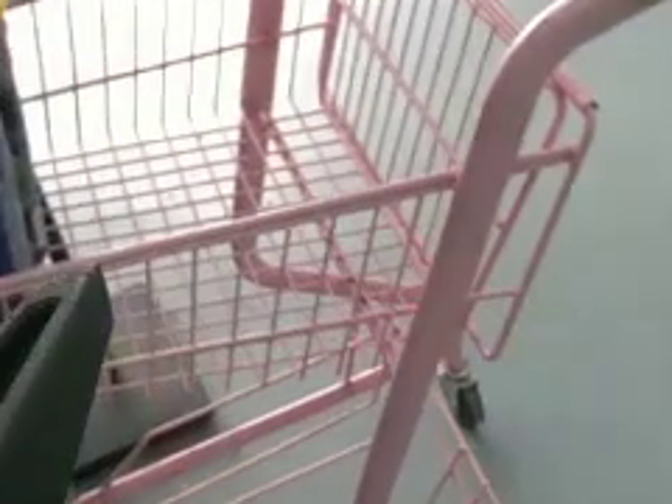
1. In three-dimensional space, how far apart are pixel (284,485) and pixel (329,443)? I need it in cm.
8.8 cm
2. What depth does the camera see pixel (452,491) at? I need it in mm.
1238 mm
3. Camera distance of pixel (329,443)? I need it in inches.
50.4 in
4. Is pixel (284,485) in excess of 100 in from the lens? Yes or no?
no
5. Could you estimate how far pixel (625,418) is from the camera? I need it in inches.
51.4 in
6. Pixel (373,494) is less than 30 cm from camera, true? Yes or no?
no
